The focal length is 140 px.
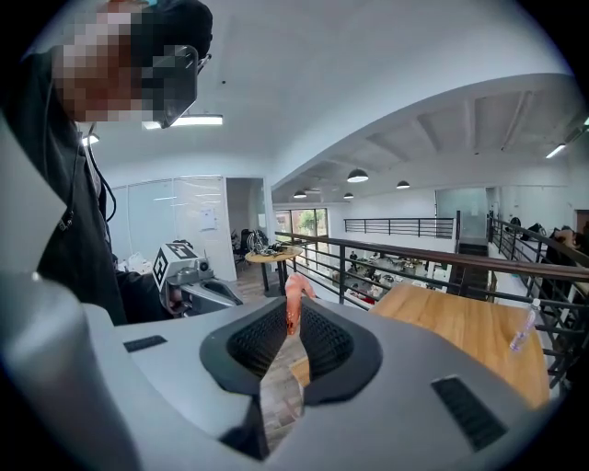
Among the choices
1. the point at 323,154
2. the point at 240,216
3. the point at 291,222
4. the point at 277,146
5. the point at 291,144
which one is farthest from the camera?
the point at 291,222

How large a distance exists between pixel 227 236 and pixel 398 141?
185.97 inches

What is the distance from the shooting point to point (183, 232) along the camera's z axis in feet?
6.805

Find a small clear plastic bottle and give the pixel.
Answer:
[523,331]

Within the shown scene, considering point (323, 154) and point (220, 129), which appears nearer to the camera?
point (323, 154)

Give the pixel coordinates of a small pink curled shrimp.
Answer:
[294, 297]

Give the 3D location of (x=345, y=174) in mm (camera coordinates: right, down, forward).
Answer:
(2051, -2455, 5143)

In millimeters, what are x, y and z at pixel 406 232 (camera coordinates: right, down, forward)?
(4473, -126, 4703)

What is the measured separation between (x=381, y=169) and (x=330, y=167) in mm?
1958

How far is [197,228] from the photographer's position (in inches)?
86.27

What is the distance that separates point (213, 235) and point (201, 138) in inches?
73.66

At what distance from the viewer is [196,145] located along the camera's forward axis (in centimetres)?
199.7

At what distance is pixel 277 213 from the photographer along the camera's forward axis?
5.958 m

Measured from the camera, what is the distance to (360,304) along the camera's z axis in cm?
128.5

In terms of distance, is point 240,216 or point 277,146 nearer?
point 277,146

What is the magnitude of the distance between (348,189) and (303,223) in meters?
2.656

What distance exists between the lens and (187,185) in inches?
80.17

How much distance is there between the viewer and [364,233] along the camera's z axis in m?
6.471

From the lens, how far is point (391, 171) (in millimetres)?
4296
